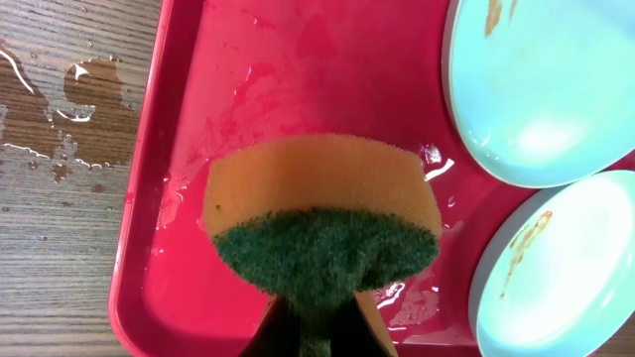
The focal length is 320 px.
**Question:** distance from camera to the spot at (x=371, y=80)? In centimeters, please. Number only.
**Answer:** 17.4

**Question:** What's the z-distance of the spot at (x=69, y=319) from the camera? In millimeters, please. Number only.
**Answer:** 170

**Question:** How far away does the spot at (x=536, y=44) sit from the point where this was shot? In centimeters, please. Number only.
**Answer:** 19.0

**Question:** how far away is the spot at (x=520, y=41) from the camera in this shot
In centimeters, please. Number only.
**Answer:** 18.7

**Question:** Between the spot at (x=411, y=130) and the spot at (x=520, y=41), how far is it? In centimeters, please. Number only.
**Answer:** 8.2

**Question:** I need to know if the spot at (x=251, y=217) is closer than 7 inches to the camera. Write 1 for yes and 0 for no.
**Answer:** 1

